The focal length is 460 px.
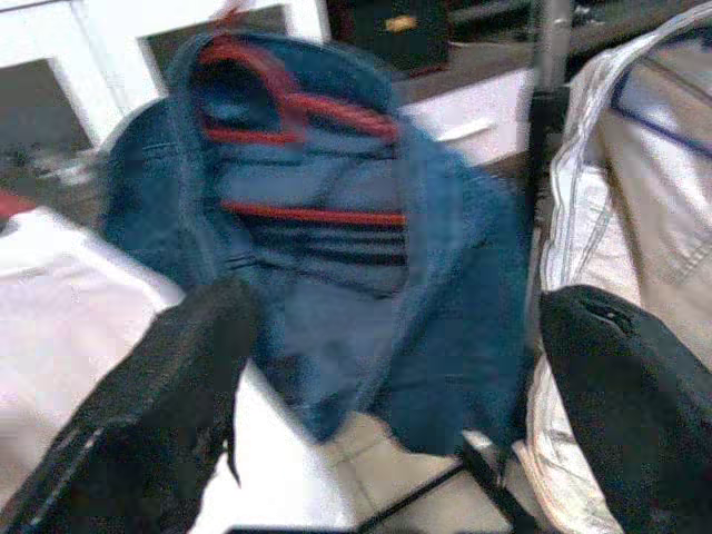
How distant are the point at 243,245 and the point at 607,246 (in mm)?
273

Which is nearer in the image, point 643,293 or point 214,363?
point 214,363

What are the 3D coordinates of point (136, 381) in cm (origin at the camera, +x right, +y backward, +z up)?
(-3.2, -6.5, -1.6)

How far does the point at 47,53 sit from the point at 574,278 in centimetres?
73.7

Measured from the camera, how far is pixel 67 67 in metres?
0.651

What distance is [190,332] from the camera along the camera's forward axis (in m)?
0.074

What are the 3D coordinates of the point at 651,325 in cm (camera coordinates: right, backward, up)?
(5.0, -7.7, -1.0)

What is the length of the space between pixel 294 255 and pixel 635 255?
261 millimetres

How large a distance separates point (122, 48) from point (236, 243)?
555mm

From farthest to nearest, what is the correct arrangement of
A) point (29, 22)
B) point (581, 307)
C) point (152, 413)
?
point (29, 22) > point (581, 307) > point (152, 413)

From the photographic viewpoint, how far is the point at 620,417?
2.92 inches

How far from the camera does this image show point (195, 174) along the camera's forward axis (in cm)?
28.1

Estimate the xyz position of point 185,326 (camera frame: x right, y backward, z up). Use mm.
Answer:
(-29, -76, -10)

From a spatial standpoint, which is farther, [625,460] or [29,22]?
[29,22]

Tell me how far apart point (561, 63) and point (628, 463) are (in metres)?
0.420

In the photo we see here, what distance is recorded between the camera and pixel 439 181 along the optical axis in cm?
24.4

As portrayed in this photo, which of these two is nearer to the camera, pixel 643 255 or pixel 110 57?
pixel 643 255

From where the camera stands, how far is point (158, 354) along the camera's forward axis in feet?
0.228

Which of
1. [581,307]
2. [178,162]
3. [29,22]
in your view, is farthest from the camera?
[29,22]

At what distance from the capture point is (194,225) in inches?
11.28

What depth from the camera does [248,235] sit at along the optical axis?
29.9 cm

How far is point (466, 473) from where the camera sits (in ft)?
2.853

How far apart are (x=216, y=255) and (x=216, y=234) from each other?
1.4cm
